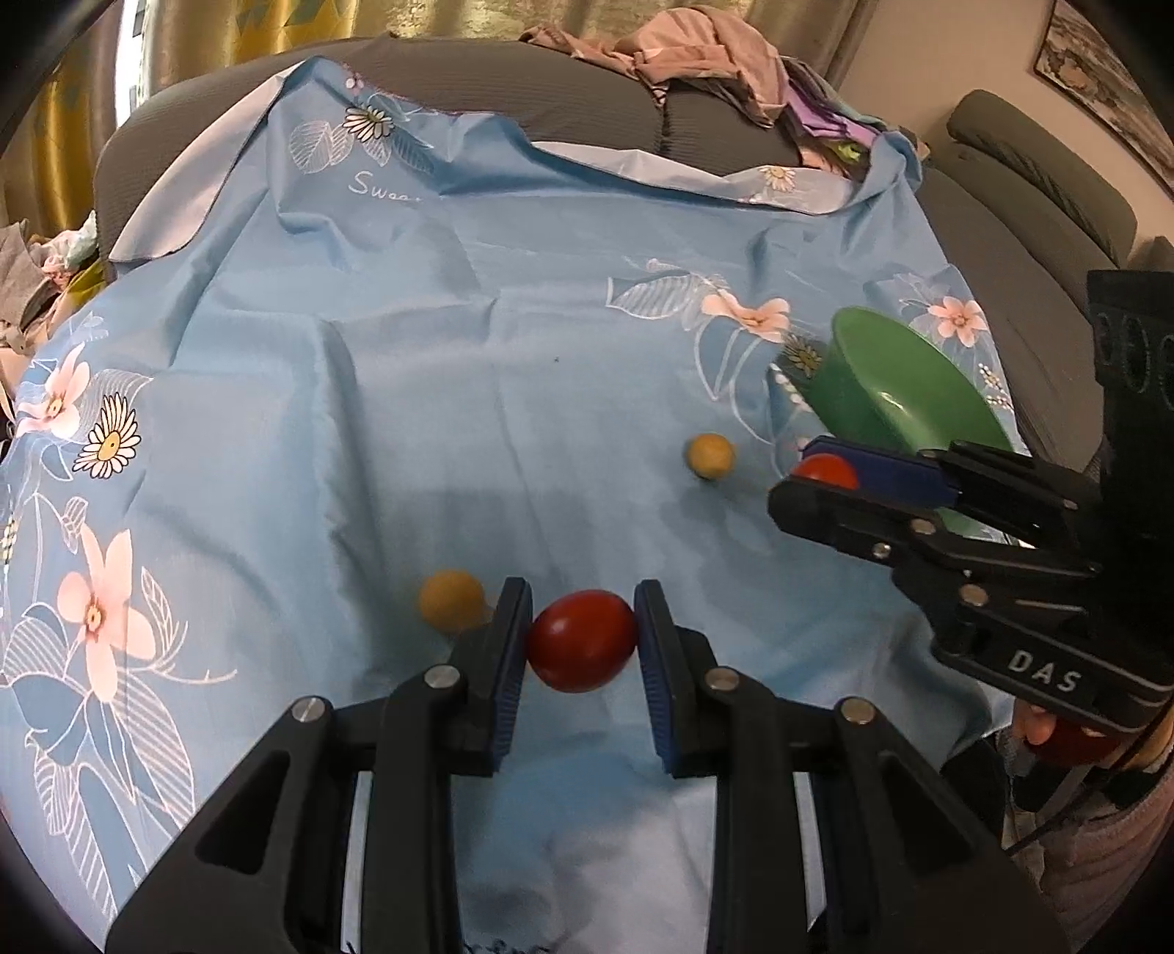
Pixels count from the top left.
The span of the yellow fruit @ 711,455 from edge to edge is 2.7cm.
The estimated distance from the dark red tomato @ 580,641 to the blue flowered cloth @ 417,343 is 21.0cm.
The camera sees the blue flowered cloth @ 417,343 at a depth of 24.3cm.
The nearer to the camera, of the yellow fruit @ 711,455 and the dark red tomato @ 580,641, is the dark red tomato.
